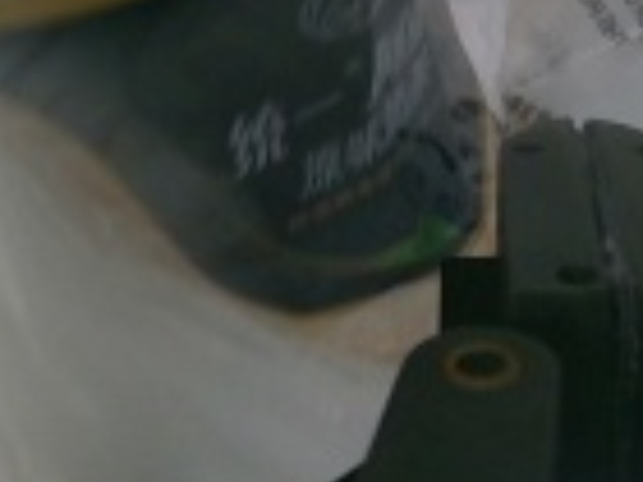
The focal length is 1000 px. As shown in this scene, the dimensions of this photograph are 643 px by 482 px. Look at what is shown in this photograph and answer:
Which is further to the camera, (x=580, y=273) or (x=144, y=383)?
(x=144, y=383)

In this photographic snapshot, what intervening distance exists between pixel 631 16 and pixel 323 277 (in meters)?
0.105

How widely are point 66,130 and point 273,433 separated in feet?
0.305

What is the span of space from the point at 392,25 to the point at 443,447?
0.146ft

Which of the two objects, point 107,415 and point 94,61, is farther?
point 107,415

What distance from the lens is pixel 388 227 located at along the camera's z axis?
107mm

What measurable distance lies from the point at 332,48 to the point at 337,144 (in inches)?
0.66

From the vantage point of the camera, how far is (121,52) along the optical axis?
7.8 cm

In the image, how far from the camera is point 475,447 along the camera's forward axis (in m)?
0.064

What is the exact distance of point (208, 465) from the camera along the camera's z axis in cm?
17.5

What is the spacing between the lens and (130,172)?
8.6 cm

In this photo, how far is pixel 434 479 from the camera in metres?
0.062

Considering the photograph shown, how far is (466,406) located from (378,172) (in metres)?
0.032

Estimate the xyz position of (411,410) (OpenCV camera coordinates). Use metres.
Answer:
(0.006, 0.011, 0.069)

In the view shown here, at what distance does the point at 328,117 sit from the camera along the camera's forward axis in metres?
0.100

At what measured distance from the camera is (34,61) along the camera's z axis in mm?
78

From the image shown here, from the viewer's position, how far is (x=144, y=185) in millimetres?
84

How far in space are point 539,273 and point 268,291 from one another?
1.74 inches

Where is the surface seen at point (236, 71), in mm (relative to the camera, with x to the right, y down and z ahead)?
(-7, -15, 86)

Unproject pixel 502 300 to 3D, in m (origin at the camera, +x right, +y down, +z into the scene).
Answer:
(0.016, 0.005, 0.085)
